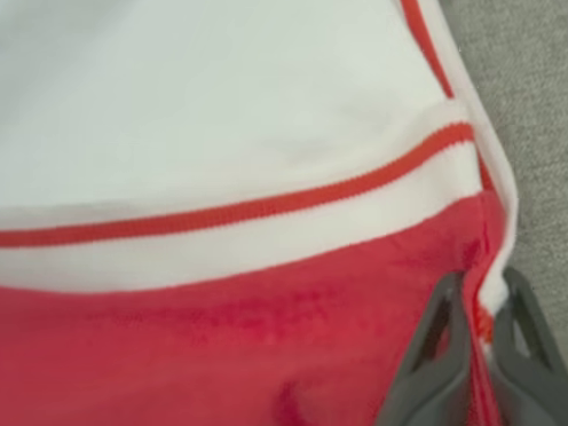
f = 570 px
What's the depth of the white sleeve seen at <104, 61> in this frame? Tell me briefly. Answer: It's about 143 mm away.
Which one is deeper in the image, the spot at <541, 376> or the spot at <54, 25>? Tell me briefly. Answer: The spot at <54, 25>, I'd say.
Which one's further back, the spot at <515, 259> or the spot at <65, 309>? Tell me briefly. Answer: The spot at <65, 309> is further away.
